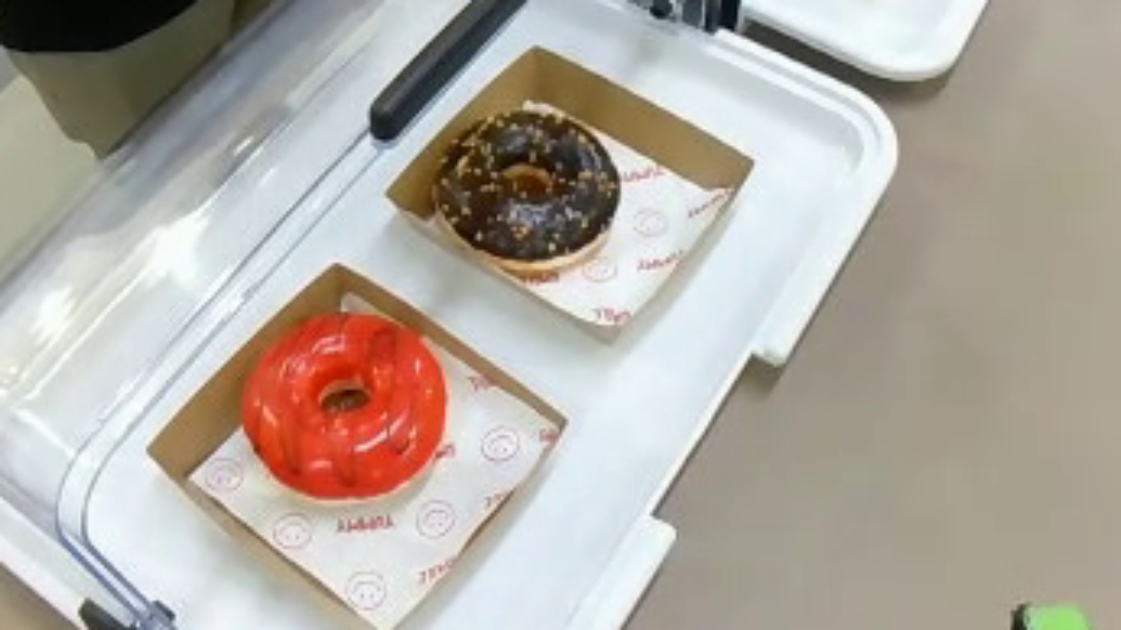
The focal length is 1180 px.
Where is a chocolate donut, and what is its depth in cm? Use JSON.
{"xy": [528, 186], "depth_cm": 58.6}
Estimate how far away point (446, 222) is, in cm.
57.0
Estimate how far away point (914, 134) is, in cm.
65.4
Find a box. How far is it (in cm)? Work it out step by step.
Location: (641, 254)
Edge pixels: (454, 117), (692, 256)
Apparent span = √((692 − 454)² + (256 − 117)²) = 276 px
Actual span ≈ 14.4 cm
Depth = focal length × actual span ÷ apparent span = 1180 × 14.4 ÷ 276 = 61.6 cm
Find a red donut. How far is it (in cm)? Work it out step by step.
Location: (346, 397)
Edge pixels: (245, 405), (443, 405)
Apparent span = 443 − 245 = 198 px
Actual span ≈ 8.8 cm
Depth = focal length × actual span ÷ apparent span = 1180 × 8.8 ÷ 198 = 52.4 cm
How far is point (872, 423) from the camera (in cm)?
55.8
